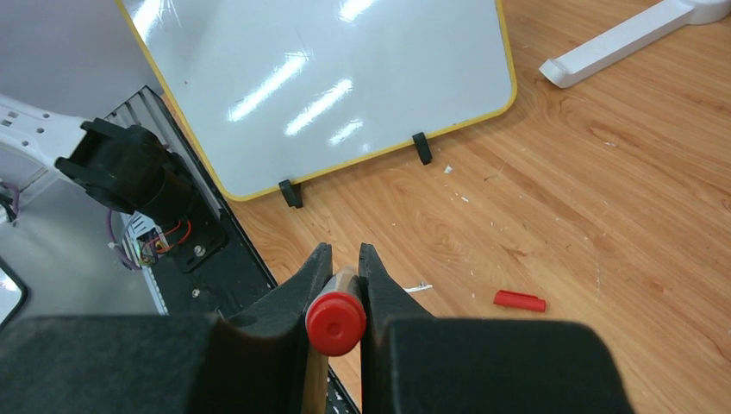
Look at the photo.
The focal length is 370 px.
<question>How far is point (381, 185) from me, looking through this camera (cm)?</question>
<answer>42.6 cm</answer>
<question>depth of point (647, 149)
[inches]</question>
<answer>13.9 in</answer>
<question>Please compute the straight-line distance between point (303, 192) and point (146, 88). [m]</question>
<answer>0.428 m</answer>
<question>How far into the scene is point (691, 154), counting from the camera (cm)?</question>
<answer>33.9 cm</answer>
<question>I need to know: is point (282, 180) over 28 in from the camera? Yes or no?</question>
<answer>no</answer>
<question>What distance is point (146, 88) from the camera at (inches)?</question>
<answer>26.1 in</answer>
